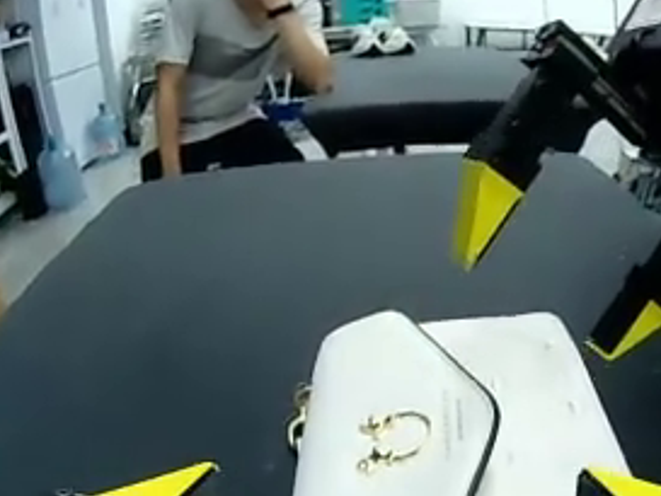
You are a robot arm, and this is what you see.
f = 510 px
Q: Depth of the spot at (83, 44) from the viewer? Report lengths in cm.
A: about 407.2 cm
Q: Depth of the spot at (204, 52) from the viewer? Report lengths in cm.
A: about 129.2 cm
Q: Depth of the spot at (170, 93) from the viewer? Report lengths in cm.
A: about 129.1 cm
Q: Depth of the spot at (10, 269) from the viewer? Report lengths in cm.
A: about 256.2 cm
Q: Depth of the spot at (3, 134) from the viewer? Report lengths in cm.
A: about 317.9 cm
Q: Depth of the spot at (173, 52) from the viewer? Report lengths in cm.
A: about 123.5 cm
